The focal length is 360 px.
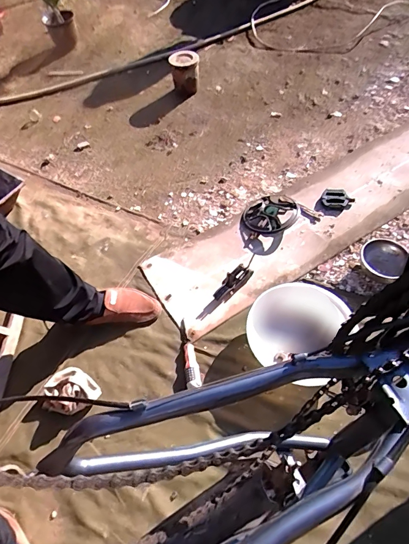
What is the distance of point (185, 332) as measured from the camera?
91.6cm

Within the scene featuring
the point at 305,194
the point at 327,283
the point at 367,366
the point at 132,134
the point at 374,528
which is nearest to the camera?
the point at 367,366

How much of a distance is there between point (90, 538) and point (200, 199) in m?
0.941

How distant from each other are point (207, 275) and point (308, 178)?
472 mm

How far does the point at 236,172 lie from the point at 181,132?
1.115 feet

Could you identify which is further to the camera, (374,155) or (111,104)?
(111,104)

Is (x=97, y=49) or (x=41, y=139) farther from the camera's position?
(x=97, y=49)

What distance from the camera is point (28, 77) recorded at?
180.6 centimetres

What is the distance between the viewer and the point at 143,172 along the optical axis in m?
1.324

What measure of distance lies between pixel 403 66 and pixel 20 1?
7.281 ft

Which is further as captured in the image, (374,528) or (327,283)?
(327,283)

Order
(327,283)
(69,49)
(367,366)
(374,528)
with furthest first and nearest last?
(69,49), (327,283), (374,528), (367,366)

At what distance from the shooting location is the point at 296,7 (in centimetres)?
171.4

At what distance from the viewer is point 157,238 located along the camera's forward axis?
113.1 centimetres

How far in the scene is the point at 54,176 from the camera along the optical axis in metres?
1.363

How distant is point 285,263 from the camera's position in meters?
1.021

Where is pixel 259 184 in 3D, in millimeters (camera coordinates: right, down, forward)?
(182, -289, 1196)

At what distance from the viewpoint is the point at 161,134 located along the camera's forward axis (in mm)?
1430

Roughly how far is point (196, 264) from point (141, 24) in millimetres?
1733

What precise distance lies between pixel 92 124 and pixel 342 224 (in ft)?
3.669

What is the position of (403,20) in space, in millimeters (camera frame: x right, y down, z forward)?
(793, -1006, 1439)

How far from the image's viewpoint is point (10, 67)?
1.908 meters

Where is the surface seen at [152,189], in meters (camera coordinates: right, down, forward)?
(-0.185, -0.293, 1.272)
